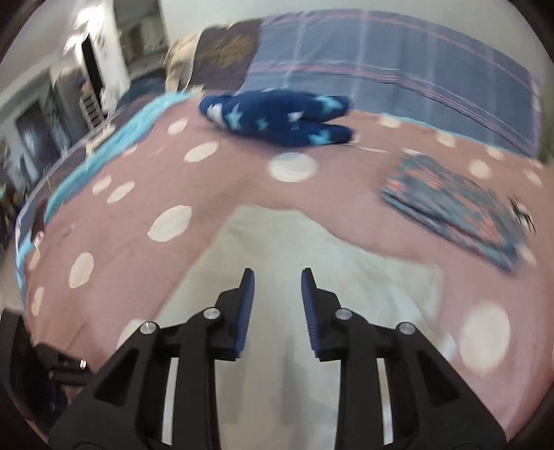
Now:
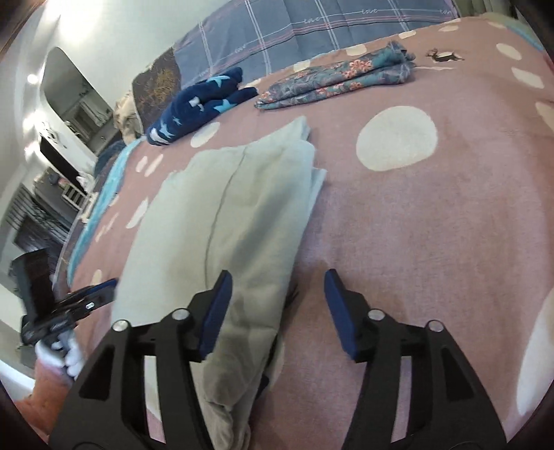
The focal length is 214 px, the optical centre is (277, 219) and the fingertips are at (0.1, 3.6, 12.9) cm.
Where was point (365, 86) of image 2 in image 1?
[486, 257]
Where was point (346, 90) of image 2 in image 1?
[470, 248]
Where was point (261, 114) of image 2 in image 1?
[382, 204]
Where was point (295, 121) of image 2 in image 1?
[433, 272]
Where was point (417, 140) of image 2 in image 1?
[494, 344]
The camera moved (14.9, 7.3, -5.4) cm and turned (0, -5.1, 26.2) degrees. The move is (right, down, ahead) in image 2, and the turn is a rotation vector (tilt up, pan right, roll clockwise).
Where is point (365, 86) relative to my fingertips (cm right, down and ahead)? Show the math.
In image 1: (486, 257)
Lens distortion: too large to triangulate
Depth by eye ≈ 18.2 cm
Right of the camera ≈ 9.5 cm
Down from the camera ≈ -14.3 cm
Offset = (right, down, depth) - fingertips = (9.5, -14.3, 18.2) - (0.1, 3.6, 12.9) = (9.4, -17.9, 5.3) cm
If I closed now, would that point be between the fingertips? no
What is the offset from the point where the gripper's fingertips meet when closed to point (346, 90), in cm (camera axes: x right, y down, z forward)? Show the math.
In image 1: (470, 248)
Lens distortion: too large to triangulate
Depth by eye ≈ 19.8 cm
Right of the camera ≈ 7.6 cm
Down from the camera ≈ -14.4 cm
Offset = (right, down, depth) - fingertips = (7.6, -14.4, 19.8) - (0.1, 3.6, 12.9) = (7.5, -18.0, 6.9) cm
If I closed now, would that point be between the fingertips? no
